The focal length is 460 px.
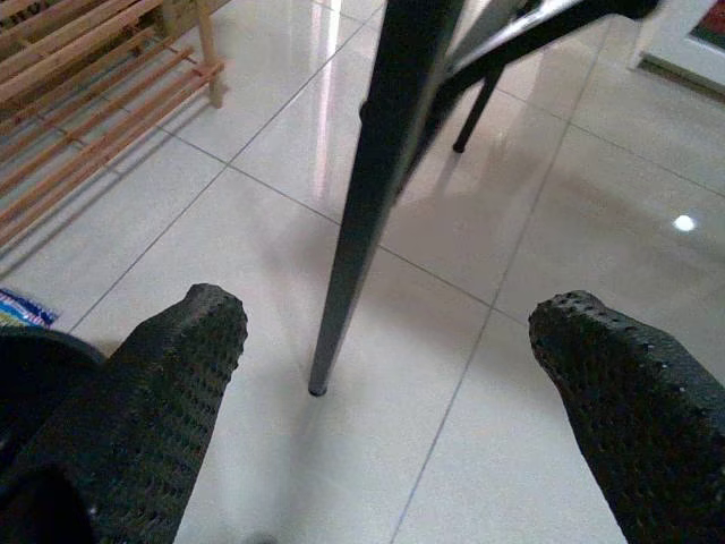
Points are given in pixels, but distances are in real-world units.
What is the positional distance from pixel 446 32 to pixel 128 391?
0.147 meters

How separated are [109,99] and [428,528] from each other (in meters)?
0.951

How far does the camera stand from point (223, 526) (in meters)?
0.605

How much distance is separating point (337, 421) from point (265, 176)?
0.469 m

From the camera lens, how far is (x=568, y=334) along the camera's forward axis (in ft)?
0.296

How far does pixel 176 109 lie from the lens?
3.032ft

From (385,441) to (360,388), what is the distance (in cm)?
8.6

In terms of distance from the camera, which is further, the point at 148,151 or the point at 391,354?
the point at 148,151

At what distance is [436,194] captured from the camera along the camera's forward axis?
0.894m

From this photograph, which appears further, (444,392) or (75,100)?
(75,100)

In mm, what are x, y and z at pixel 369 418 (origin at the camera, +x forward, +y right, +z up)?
(689, 10, -229)

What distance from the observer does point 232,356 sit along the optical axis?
0.098m

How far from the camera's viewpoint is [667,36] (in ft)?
3.610

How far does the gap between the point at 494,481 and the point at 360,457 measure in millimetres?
200

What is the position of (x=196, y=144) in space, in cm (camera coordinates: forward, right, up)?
(88.9, -32.5, 23.8)

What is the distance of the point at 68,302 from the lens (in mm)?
715

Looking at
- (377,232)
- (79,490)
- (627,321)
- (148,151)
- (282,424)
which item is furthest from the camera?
(148,151)

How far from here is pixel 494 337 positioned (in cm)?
77.4

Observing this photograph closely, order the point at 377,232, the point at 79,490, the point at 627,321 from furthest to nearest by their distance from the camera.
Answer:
the point at 377,232
the point at 627,321
the point at 79,490

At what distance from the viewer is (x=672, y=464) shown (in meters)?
0.063

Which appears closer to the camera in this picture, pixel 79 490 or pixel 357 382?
pixel 79 490

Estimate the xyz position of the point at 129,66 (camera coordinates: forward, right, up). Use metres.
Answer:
(0.921, -0.473, 0.406)
